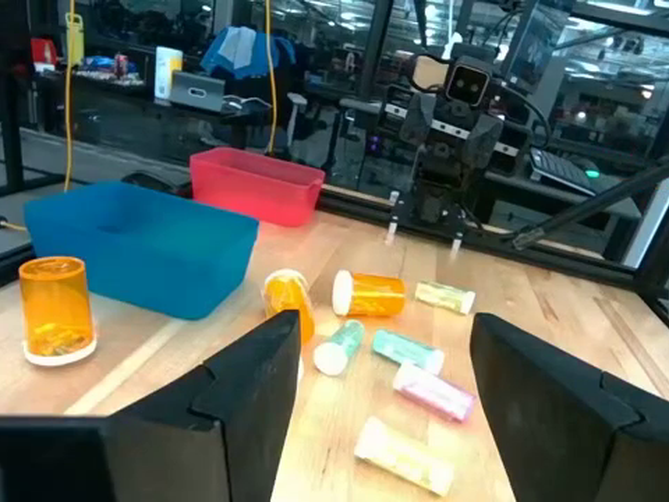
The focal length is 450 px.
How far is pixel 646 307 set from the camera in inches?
25.90

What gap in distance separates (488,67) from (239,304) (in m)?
0.404

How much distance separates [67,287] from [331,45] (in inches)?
107.86

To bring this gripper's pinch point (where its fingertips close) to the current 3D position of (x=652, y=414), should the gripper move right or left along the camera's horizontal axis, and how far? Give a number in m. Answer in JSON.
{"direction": "right", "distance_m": 0.030}

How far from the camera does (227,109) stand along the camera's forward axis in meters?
2.065

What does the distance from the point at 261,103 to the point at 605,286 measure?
6.724 feet

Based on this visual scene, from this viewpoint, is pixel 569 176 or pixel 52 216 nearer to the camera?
pixel 52 216

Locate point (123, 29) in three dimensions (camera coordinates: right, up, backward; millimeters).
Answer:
(-1336, 1400, -2889)

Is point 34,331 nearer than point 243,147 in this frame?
Yes

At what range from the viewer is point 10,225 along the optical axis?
2.369 meters

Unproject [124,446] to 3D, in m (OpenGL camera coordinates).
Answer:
(-0.018, -0.017, -0.038)

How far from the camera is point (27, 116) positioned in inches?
146.39

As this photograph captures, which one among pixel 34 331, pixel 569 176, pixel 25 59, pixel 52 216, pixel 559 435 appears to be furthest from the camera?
pixel 25 59

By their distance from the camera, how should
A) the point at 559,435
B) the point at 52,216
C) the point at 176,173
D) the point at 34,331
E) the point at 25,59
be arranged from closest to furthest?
the point at 559,435 < the point at 34,331 < the point at 52,216 < the point at 25,59 < the point at 176,173

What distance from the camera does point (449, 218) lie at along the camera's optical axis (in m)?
0.756

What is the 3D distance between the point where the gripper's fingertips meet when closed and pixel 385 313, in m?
0.367

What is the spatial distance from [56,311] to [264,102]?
2310mm

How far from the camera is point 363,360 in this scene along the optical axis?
406 millimetres

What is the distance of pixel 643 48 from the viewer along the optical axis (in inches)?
87.35

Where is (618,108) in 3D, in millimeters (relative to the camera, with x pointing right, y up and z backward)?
(1507, 758, -2340)

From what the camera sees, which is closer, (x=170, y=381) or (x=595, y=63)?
(x=170, y=381)

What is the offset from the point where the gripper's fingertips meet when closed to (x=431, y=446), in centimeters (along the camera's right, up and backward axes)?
(5.7, -12.2, -21.4)

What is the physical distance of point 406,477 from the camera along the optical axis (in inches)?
11.47

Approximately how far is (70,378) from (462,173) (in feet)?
1.902

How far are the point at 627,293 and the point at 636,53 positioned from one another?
2.160m

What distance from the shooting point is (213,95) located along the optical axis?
203.5cm

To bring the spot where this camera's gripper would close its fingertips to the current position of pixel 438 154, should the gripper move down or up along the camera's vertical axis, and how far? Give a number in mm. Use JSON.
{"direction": "up", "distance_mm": 149}
